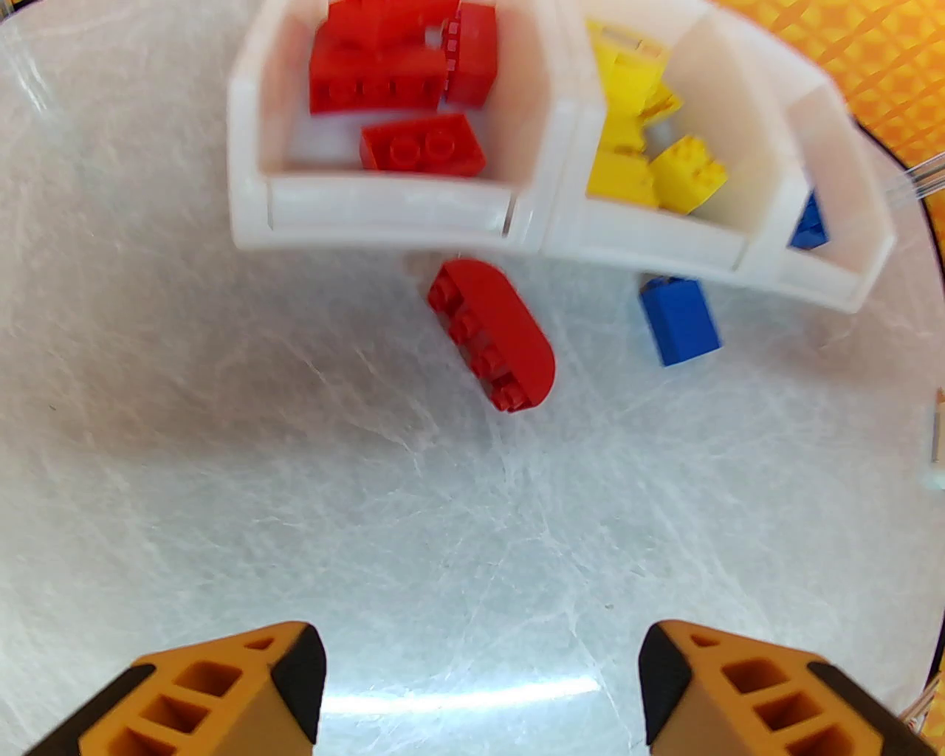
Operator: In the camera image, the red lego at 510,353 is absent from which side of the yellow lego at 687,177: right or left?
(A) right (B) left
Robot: (A) right
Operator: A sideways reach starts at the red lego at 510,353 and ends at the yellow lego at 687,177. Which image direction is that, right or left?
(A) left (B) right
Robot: (B) right
